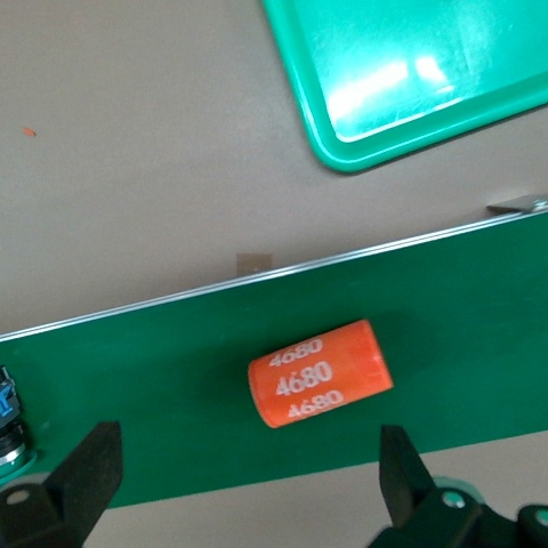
- In a 1x2 grid whose cells are indexed by decreasing x, which cell contains the green tray @ <393, 77>, column 1 or column 0?
- column 0
- Poking the green tray @ <393, 77> so it moves away from the image's vertical centre line: right or left side?
- left
